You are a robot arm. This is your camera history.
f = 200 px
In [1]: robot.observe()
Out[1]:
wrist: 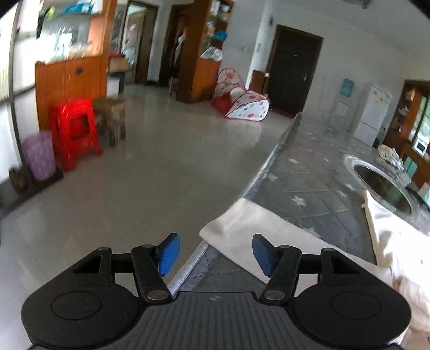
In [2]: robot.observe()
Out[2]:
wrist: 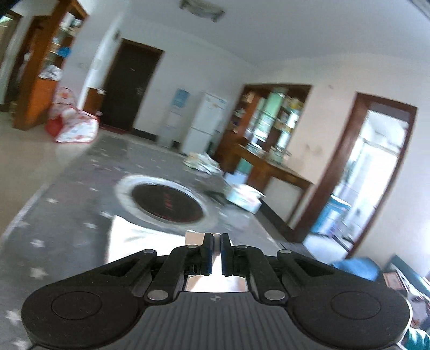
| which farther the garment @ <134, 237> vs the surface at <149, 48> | The surface at <149, 48> |
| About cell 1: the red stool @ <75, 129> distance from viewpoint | 117.6 centimetres |
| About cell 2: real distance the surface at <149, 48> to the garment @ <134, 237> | 448.8 centimetres |
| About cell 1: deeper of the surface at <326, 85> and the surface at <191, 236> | The surface at <326, 85> |
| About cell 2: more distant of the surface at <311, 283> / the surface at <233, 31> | The surface at <233, 31> |
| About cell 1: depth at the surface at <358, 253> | 20.8 centimetres |
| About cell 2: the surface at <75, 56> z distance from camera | 223.6 centimetres |
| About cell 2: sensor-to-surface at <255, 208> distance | 76.1 centimetres |
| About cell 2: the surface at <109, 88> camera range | 352.4 centimetres |
